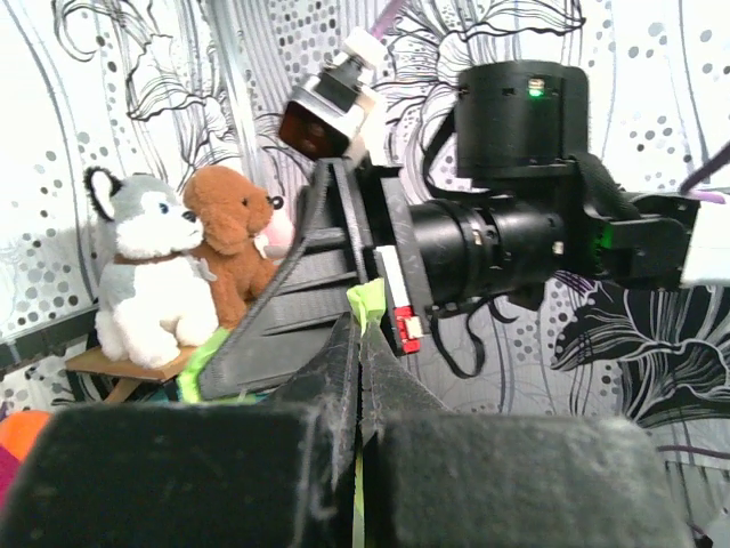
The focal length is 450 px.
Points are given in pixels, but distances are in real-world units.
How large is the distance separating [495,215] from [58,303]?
0.652 meters

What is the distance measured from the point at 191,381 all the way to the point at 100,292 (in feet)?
1.505

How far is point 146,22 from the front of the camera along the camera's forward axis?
29.31 inches

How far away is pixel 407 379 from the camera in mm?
94

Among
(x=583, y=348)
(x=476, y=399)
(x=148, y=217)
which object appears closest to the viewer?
(x=148, y=217)

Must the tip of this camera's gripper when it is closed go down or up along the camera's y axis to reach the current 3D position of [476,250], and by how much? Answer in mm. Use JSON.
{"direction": "up", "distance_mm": 30}

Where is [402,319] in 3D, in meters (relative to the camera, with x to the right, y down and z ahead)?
(0.015, 0.015, 0.176)

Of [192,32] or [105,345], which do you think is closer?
[105,345]

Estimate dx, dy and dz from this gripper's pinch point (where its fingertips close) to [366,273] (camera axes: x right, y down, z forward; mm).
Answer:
(2, -19, 41)

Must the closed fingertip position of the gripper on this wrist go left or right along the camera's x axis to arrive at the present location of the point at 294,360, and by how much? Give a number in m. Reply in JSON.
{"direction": "left", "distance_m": 0.028}

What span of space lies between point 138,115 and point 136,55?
0.099 metres

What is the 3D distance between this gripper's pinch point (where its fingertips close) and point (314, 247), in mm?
54

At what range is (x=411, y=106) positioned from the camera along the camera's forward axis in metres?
0.756

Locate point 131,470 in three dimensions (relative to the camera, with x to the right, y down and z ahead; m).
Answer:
(-0.017, 0.014, 0.032)

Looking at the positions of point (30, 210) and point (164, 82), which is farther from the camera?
point (164, 82)

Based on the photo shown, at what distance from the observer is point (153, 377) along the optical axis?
51.4 cm

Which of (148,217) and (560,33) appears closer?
(148,217)

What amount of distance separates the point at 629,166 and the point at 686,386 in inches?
14.14

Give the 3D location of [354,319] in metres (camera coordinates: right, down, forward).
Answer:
(-0.003, 0.012, 0.144)

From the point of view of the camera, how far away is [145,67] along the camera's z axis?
74.3cm

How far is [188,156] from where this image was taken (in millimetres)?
819

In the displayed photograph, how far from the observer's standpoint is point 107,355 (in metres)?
0.559

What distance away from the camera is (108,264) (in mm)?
540

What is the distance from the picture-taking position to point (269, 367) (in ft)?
0.592

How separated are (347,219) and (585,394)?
0.737 meters

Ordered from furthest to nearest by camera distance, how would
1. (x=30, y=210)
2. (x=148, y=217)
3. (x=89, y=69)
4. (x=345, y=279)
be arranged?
(x=89, y=69)
(x=30, y=210)
(x=148, y=217)
(x=345, y=279)

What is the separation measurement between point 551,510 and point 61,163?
2.525 feet
